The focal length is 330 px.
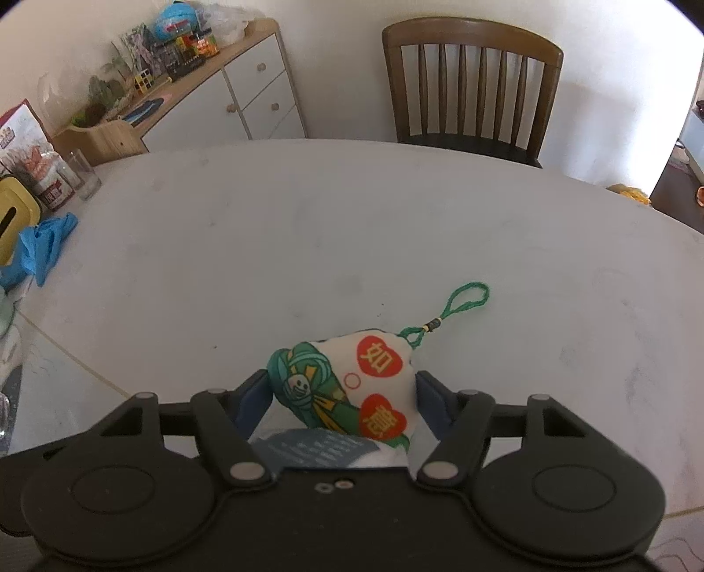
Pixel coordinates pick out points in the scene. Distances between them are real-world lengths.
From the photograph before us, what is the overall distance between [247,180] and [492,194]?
0.244 metres

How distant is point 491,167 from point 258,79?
2.415 feet

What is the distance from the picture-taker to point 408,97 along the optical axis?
77.1 cm

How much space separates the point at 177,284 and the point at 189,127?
46.7 cm

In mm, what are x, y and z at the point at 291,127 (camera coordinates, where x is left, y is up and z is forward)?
(174, 552, 934)

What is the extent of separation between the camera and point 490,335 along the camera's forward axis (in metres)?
0.198

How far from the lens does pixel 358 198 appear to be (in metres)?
0.277

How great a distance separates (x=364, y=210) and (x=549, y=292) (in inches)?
6.40

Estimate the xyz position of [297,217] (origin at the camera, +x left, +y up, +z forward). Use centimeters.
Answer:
(4.2, 7.2, 27.7)

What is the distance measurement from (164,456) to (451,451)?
0.199ft

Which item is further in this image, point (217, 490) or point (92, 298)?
point (92, 298)

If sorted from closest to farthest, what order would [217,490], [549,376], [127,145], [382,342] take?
[217,490]
[382,342]
[549,376]
[127,145]

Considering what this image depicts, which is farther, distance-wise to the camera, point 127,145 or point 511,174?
point 127,145

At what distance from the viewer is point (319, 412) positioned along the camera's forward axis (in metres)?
0.124

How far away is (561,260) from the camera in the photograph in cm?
21.5

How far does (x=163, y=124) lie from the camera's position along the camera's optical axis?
476 mm

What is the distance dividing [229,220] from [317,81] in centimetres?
82.7

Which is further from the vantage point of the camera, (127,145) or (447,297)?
(127,145)

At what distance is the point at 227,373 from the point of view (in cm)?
21.4

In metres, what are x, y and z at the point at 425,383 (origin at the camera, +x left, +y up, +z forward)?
(-0.030, -0.031, 0.118)

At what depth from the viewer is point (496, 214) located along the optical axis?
0.806 ft

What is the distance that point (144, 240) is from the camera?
12.06 inches

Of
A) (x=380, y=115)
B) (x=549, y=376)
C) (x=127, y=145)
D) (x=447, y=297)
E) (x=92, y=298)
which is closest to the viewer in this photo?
(x=549, y=376)
